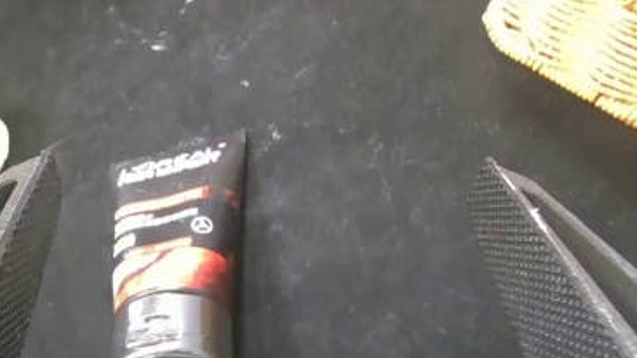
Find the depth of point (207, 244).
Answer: 23.5 centimeters
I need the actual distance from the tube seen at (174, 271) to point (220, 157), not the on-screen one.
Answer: 7.5 centimeters
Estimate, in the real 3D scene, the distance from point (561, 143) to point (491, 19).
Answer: 7.1 centimeters
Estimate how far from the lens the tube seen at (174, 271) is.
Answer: 22.1 centimeters
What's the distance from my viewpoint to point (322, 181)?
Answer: 27.6 centimeters
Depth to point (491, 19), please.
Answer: 29.5 centimeters
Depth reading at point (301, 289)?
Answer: 25.4 centimeters
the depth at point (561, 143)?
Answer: 26.8 centimeters
